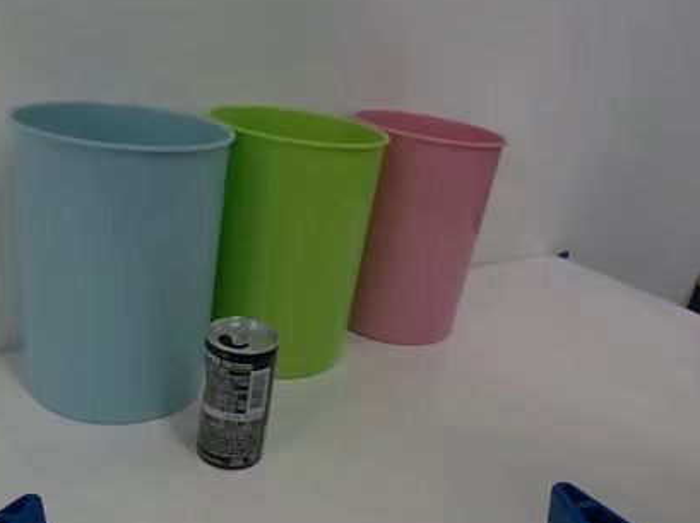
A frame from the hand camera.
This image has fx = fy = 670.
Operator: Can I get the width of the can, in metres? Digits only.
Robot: 0.046
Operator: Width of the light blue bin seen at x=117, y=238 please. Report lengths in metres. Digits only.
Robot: 0.144
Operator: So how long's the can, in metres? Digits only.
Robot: 0.112
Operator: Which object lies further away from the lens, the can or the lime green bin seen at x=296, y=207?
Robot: lime green bin
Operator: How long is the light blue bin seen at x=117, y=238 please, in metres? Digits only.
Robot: 0.262
